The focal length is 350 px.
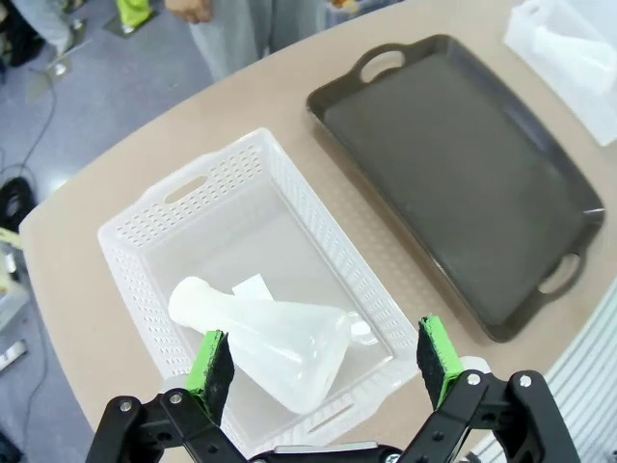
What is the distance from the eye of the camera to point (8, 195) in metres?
1.309

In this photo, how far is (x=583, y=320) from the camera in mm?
360

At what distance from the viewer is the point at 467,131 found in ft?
1.426

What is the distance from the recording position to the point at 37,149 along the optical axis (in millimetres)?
1476

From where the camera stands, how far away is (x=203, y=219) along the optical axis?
1.321 feet

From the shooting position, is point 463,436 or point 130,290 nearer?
point 463,436

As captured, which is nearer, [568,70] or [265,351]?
[265,351]

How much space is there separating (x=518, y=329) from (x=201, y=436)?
0.375m

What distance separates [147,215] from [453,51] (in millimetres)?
500

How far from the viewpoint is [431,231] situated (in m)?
0.394

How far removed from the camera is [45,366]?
1.164 m

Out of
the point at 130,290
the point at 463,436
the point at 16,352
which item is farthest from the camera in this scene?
the point at 16,352

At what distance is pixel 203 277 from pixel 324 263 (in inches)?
5.41

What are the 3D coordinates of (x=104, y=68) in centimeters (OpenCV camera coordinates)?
(-119.2, -98.3, 163.4)

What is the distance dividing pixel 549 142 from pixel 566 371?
0.344m

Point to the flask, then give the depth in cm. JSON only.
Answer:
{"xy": [270, 333], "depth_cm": 28.5}

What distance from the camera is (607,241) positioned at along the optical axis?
39.1 centimetres

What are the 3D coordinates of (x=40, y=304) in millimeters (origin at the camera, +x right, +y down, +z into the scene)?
(-367, 94, 371)
